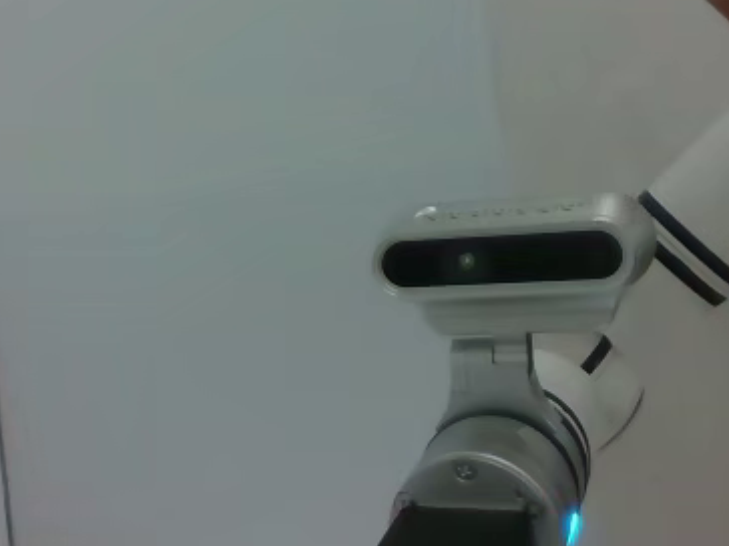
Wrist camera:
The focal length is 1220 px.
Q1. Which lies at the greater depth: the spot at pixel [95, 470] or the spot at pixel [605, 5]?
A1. the spot at pixel [605, 5]

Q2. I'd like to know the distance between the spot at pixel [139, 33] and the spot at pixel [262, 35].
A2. around 3.5 inches

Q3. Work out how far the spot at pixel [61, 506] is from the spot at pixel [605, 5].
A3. around 42.1 inches

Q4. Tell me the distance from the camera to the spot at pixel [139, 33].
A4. around 33.2 inches

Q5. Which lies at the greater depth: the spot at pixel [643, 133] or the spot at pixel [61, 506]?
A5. the spot at pixel [643, 133]

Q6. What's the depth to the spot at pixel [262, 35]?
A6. around 32.6 inches

